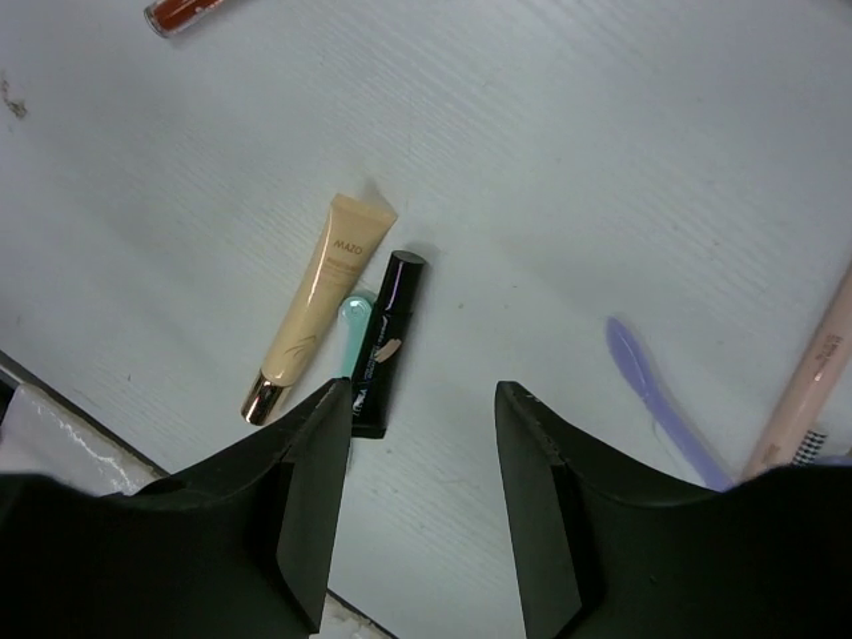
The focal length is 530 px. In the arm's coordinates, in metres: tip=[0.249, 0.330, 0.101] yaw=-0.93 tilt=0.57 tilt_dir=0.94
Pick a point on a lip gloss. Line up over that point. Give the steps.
Lip gloss: at (386, 333)
Going straight down, the gripper lands at: (463, 301)
Offset right in the image: about -0.032 m
Offset up in the image: about -0.011 m
Image right, in the arm's axes = (cos(yaw), sin(yaw)) = (cos(-0.93), sin(-0.93)) = (0.598, -0.802)
Image up, in the arm's axes = (-sin(yaw), cos(yaw)) = (0.802, 0.598)
Move = offset right * image right + offset up * image up = -0.032 * (0.598, -0.802) + (-0.011) * (0.802, 0.598) = (-0.028, 0.019) m
New position = tip + move = (0.249, 0.330) + (-0.028, 0.019) = (0.221, 0.349) m
Length of the move = sqrt((-0.028)^2 + 0.019^2) = 0.034 m
Lined up already (within 0.02 m)? 0.034 >= 0.02, so no
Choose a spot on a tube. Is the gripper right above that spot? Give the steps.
Tube: at (356, 225)
Going straight down, the gripper lands at: (463, 301)
Offset right in the image: about -0.045 m
Offset up in the image: about 0.035 m
Image right, in the arm's axes = (cos(yaw), sin(yaw)) = (cos(-0.93), sin(-0.93)) = (0.598, -0.802)
Image up, in the arm's axes = (-sin(yaw), cos(yaw)) = (0.802, 0.598)
Move = offset right * image right + offset up * image up = -0.045 * (0.598, -0.802) + 0.035 * (0.802, 0.598) = (0.001, 0.057) m
New position = tip + move = (0.249, 0.330) + (0.001, 0.057) = (0.250, 0.387) m
Length of the move = sqrt(0.001^2 + 0.057^2) = 0.057 m
Lined up (within 0.02 m)? 0.057 >= 0.02, so no
